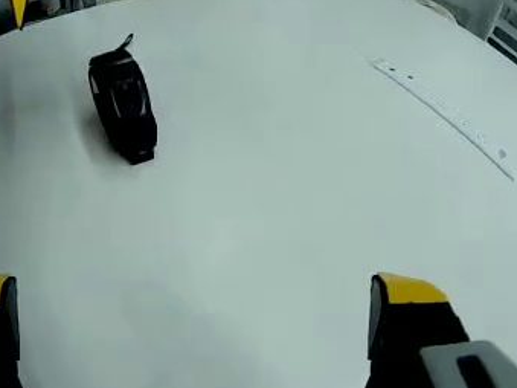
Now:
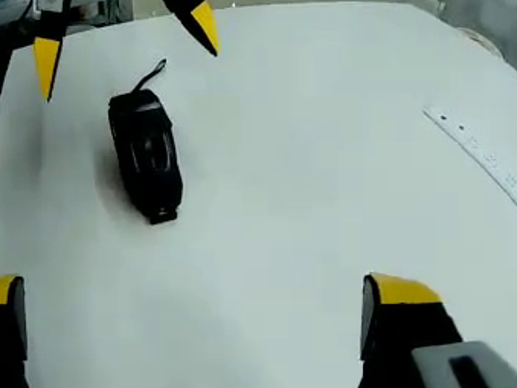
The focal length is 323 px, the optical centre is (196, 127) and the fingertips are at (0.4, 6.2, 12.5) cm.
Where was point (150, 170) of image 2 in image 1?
[128, 113]
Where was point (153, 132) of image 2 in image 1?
[128, 78]
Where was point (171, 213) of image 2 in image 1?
[149, 153]
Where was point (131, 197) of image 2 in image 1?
[111, 142]
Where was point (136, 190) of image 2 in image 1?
[115, 134]
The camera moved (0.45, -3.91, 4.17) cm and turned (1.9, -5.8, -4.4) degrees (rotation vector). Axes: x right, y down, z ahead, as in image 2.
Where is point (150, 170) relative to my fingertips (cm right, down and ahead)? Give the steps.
Match in image 1: (128, 113)
Lens distortion: small
Corrected for the turn = (128, 113) rotated by (-1.9, 5.8, 4.4) degrees = (162, 120)
Disparity in y = 120 - 170 = -50 px
Pixels from centre = 120 - 127 = -7 px
Depth = (focal length × move down - pixels from centre × move ahead) / disparity = (323 × (-3.91) - (-7) × 4.17) / (-50) = (-1262.93 - (-29.19)) / (-50) = -1233.74 / (-50) = 24.7 cm
Right of the camera = (x - centre x) × depth / focal length = (150 - 196) × 24.7 / 323 = -3.5 cm
Down from the camera = (y - centre y) × depth / focal length = (170 - 127) × 24.7 / 323 = 3.3 cm
Offset = (right, down, depth) - fingertips = (-3.5, 3.3, 24.7) - (0.4, 6.2, 12.5) = (-3.9, -2.9, 12.2) cm
Between the fingers? no
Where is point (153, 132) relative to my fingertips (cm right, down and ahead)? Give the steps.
Match in image 1: (128, 78)
Lens distortion: small
Corrected for the turn = (128, 78) rotated by (-1.9, 5.8, 4.4) degrees = (165, 86)
Disparity in y = 86 - 132 = -46 px
Pixels from centre = 86 - 127 = -41 px
Depth = (focal length × move down - pixels from centre × move ahead) / disparity = (323 × (-3.91) - (-41) × 4.17) / (-46) = (-1262.93 - (-170.97)) / (-46) = -1091.96 / (-46) = 23.7 cm
Right of the camera = (x - centre x) × depth / focal length = (153 - 196) × 23.7 / 323 = -3.2 cm
Down from the camera = (y - centre y) × depth / focal length = (132 - 127) × 23.7 / 323 = 0.4 cm
Offset = (right, down, depth) - fingertips = (-3.2, 0.4, 23.7) - (0.4, 6.2, 12.5) = (-3.6, -5.8, 11.2) cm
Between the fingers? no
